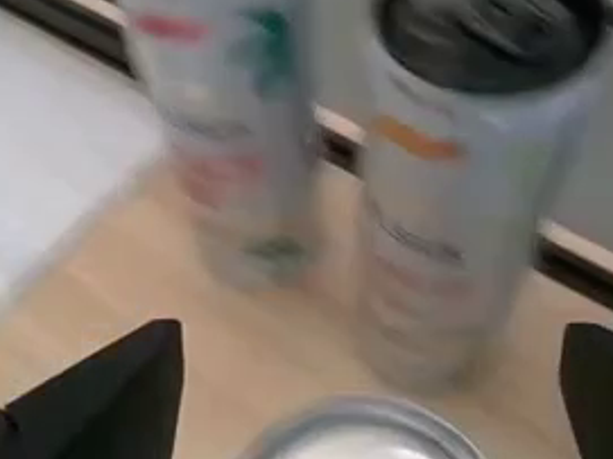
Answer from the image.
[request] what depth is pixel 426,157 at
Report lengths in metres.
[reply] 0.170 m
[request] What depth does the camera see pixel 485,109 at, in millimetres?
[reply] 155 mm
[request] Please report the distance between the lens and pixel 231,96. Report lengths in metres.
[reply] 0.217 m
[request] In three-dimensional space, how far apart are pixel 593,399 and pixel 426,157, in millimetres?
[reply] 85 mm
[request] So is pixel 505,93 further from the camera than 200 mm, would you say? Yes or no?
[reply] no
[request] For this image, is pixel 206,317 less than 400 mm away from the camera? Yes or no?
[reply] yes
